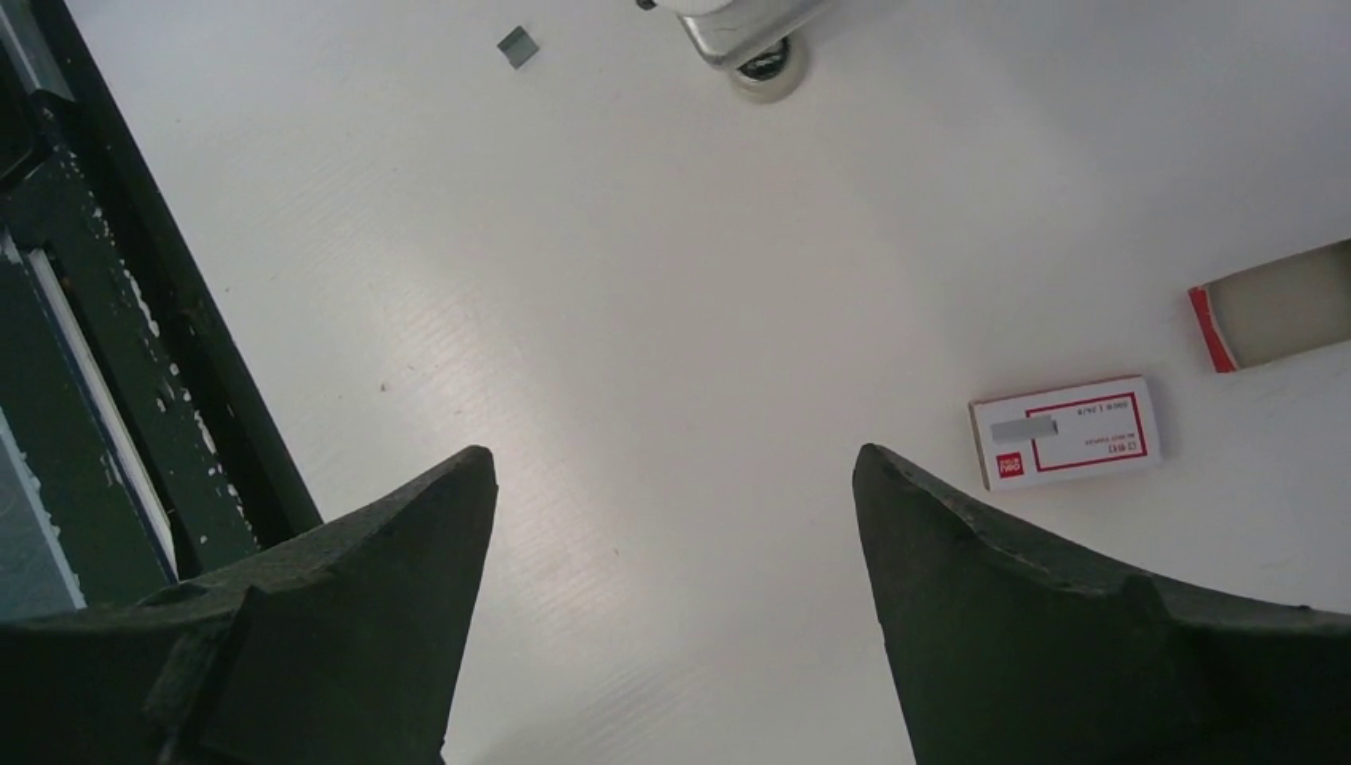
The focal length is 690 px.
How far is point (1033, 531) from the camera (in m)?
0.098
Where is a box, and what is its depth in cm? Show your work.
Pixel: (1061, 434)
Edges: (979, 448), (1153, 419)
Size in pixels = √((1153 − 979)² + (448 − 419)²) = 176 px
True size ≈ 6.9 cm
Distance from the camera = focal length × true size / size in pixels = 690 × 6.9 / 176 = 27.1 cm
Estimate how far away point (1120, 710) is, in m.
0.062
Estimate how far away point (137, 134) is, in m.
0.408
